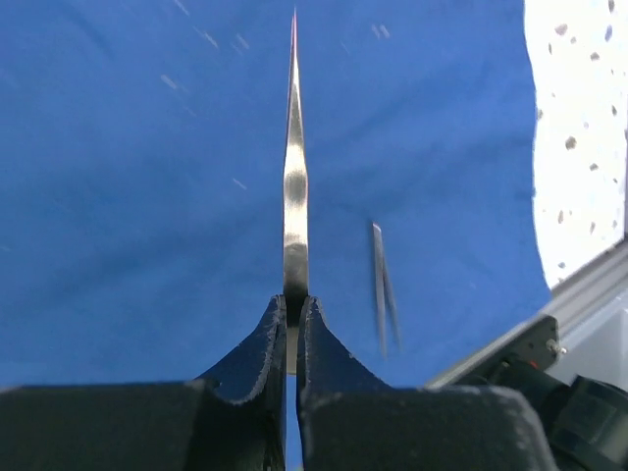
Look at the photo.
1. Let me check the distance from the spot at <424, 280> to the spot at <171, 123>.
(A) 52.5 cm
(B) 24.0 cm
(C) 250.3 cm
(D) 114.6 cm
(B)
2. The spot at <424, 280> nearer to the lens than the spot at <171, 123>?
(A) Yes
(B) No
(B)
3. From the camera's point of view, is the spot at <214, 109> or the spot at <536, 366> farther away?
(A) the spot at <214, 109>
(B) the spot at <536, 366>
(B)
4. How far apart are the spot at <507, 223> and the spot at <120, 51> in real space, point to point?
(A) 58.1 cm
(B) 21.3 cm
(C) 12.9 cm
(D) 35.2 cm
(D)
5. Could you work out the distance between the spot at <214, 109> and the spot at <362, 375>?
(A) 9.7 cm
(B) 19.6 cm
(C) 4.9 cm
(B)
